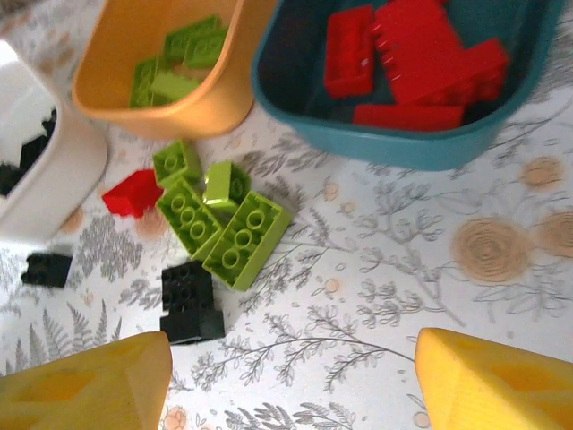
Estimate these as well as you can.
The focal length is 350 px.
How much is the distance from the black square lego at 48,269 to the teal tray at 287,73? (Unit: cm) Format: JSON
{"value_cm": 27.0}
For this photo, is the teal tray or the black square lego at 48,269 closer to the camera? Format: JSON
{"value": "teal tray"}
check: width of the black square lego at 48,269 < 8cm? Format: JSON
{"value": true}
